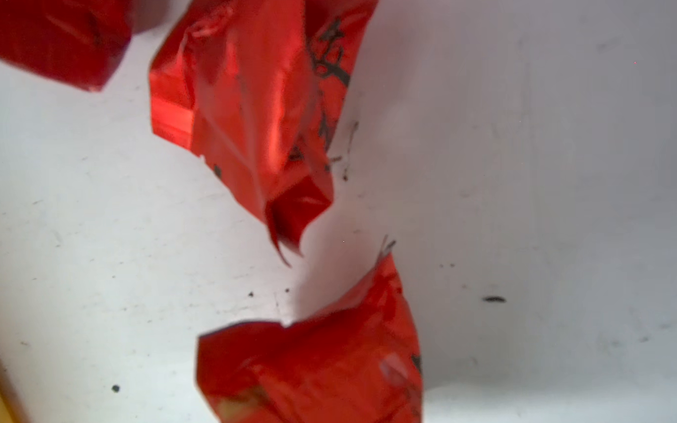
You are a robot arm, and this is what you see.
depth of point (294, 290)
Answer in centimetres.
About 10.2 centimeters
How much distance separates the camera from point (444, 391) (centimetres)?
About 10.5 centimeters
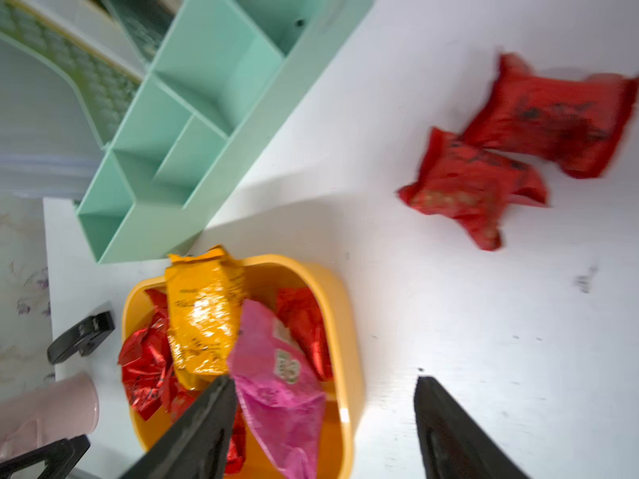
depth of point (423, 322)
Answer in centimetres.
About 21.0 centimeters
How much distance separates the camera from point (464, 300) (centimetres)?
About 19.8 centimeters
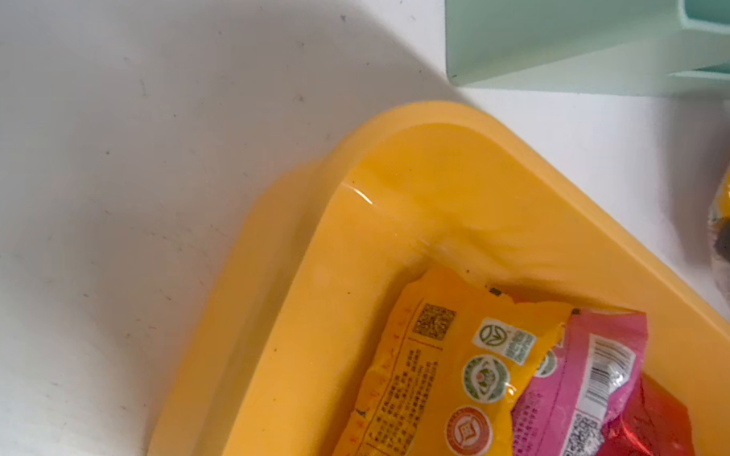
depth of point (576, 430)
Answer in centimetres.
About 19.6 centimeters
How much distance separates the camera from point (495, 351) (centimetres)?
About 19.2 centimeters
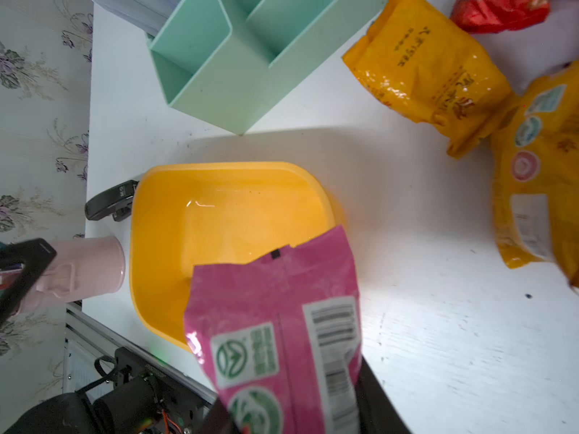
depth of point (208, 341)
Answer in centimetres.
About 6.4 centimeters
How much distance separates the camera from point (488, 281) (centimetres)?
About 17.2 centimeters
